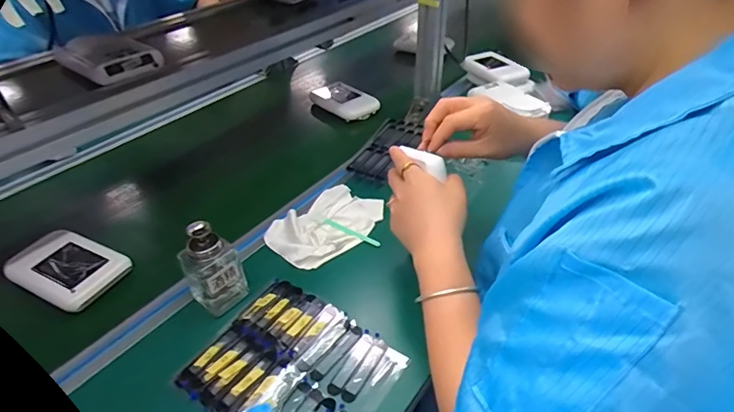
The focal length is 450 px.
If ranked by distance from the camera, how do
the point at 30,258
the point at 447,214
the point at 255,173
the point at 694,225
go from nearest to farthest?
the point at 694,225, the point at 447,214, the point at 30,258, the point at 255,173

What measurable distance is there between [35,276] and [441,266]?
1.617ft

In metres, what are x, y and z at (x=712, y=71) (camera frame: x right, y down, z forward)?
(0.211, -0.082, 0.274)

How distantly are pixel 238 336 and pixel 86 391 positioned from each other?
0.521 ft

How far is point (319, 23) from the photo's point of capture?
2.499 ft

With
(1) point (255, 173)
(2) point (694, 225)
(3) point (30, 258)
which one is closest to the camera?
(2) point (694, 225)

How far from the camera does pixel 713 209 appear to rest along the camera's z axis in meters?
0.23

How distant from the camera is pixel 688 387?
9.47 inches

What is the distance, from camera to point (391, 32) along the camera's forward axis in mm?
1379

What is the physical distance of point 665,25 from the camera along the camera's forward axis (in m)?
0.30

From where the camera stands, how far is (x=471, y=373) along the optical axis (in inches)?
13.04

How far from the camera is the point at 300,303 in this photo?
540mm

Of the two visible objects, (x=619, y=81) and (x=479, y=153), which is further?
(x=479, y=153)

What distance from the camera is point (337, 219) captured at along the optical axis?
669 millimetres

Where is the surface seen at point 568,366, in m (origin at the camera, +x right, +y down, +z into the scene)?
(0.119, 0.095, 0.266)

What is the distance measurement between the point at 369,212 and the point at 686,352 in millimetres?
471

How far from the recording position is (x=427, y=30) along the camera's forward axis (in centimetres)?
83.4

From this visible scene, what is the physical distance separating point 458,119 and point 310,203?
0.29 metres

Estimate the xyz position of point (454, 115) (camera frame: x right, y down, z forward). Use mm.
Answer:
(97, -100, 499)

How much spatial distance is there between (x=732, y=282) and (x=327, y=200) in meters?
0.54

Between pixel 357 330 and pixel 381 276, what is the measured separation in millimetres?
112

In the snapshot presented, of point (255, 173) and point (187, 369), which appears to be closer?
point (187, 369)

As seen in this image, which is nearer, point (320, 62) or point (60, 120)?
point (60, 120)
